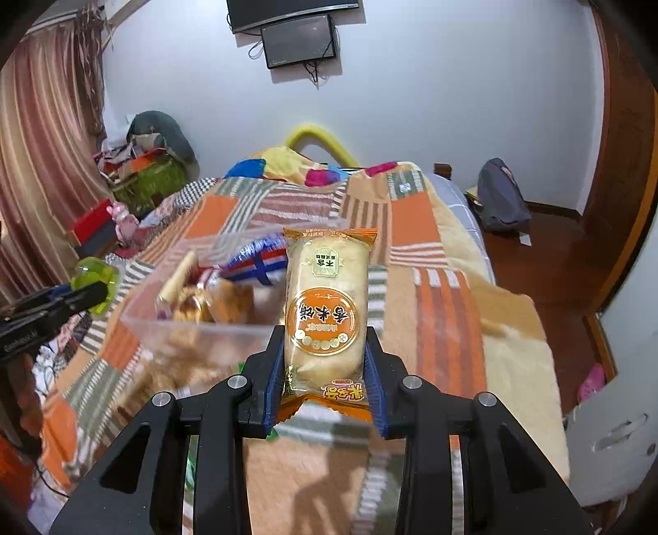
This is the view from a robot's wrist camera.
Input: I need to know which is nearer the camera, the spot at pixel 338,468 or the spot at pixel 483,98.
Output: The spot at pixel 338,468
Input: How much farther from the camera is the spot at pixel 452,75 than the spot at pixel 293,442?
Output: 772 mm
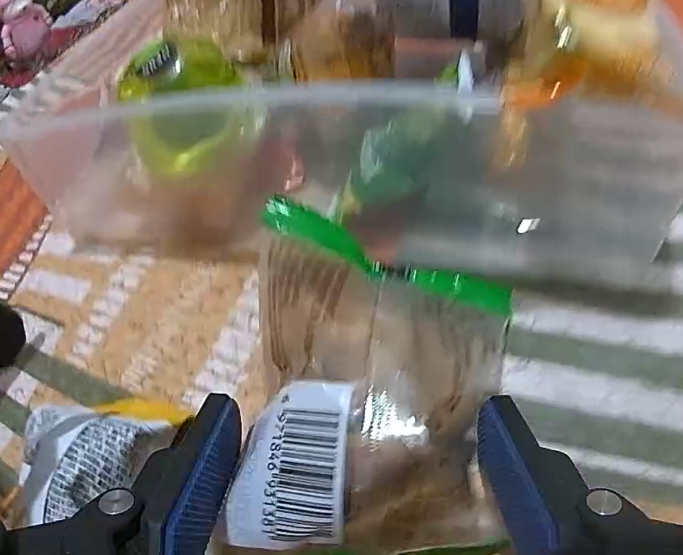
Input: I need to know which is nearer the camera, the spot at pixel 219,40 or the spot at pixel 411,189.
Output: The spot at pixel 411,189
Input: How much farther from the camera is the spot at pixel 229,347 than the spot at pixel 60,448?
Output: 42 mm
